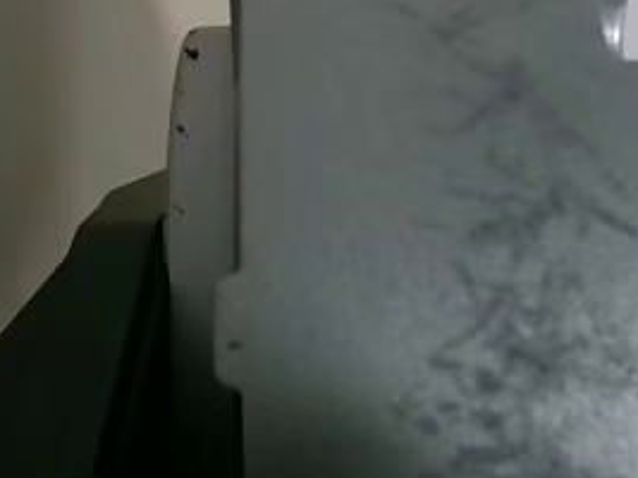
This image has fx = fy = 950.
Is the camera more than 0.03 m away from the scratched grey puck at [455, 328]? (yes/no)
yes
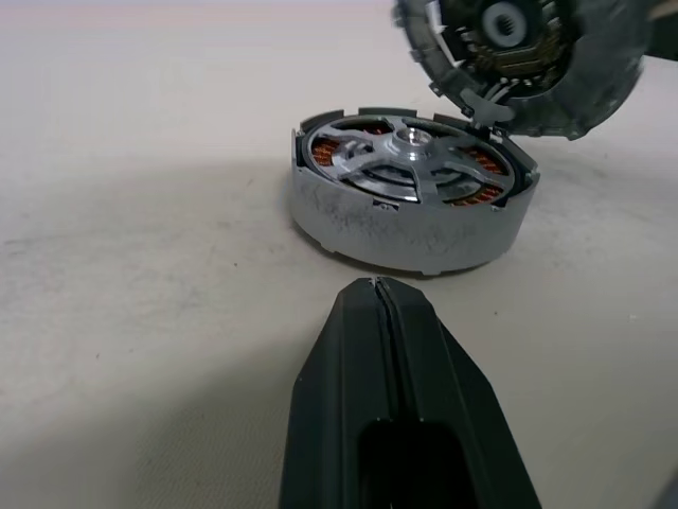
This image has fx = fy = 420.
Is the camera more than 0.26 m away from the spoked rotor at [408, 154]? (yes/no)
no
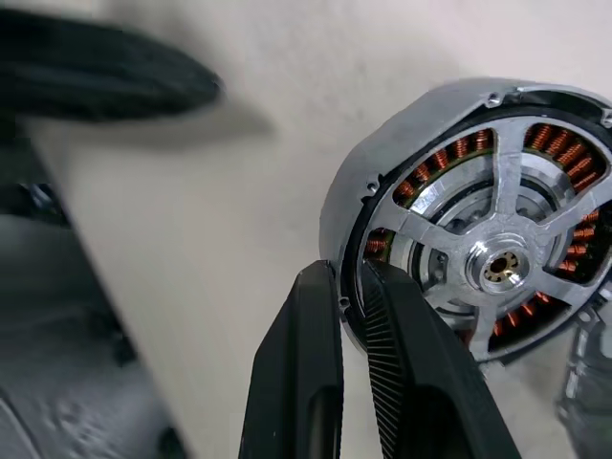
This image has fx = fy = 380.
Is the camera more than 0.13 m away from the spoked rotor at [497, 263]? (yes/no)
no
